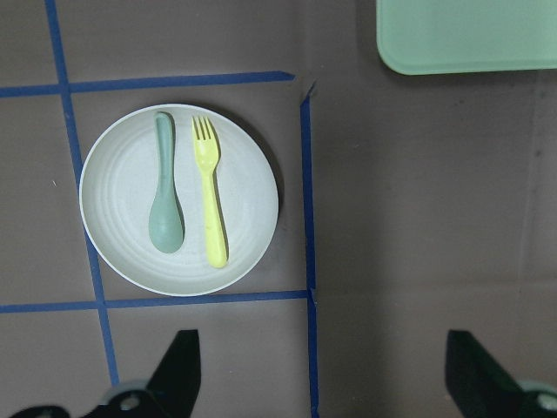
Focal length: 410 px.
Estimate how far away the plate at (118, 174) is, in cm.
41.6
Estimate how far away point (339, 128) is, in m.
0.419
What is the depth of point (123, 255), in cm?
44.4
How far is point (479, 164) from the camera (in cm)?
43.1
